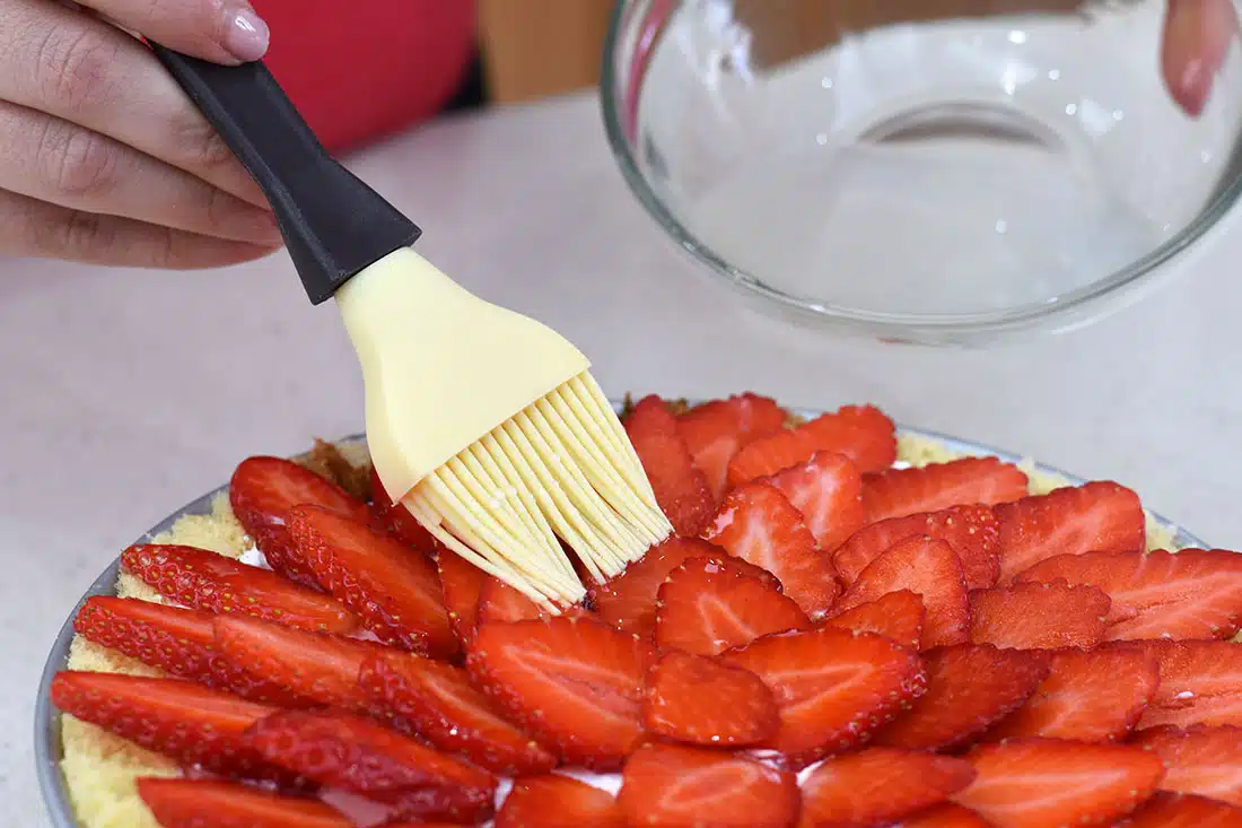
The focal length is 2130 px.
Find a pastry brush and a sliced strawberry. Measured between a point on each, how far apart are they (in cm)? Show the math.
Pastry brush: at (444, 367), depth ≈ 38.0 cm
Sliced strawberry: at (233, 589), depth ≈ 39.3 cm
Gap in the image plane ≈ 5.7 cm
Depth gap = 39.3 - 38.0 = 1.3 cm
Total distance = √(gap in the image plane² + depth gap²) = √(5.7² + 1.3²) = 5.8 cm
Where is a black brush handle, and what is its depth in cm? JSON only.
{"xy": [295, 173], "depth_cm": 37.8}
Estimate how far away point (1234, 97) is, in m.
0.509
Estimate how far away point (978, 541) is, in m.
0.412
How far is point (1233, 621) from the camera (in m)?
0.406
